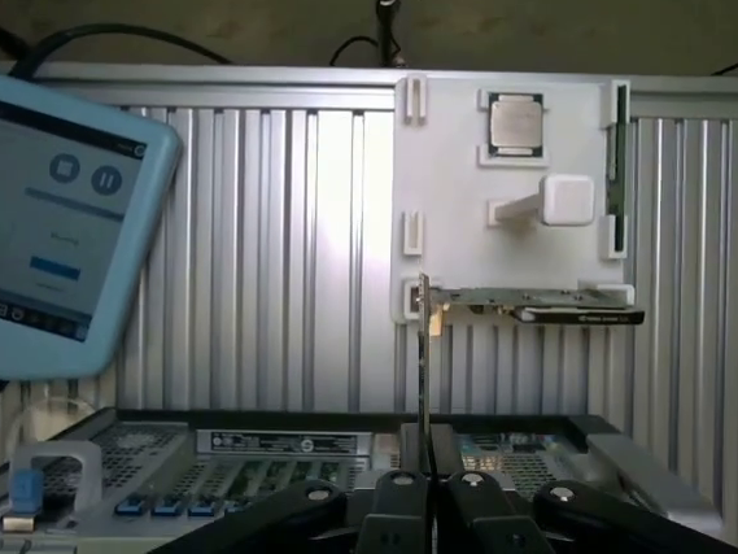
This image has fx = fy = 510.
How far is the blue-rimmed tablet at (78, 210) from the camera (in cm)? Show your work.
Actual size ≈ 22.0 cm
Endpoints: (78, 97), (78, 376)
Size in pixels = 376 − 97 = 279 px
Distance from the camera = focal length × actual size / size in pixels = 510 × 22.0 / 279 = 40.2 cm
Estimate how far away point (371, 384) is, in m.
0.437
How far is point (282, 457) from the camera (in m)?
0.411
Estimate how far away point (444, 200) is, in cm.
43.0
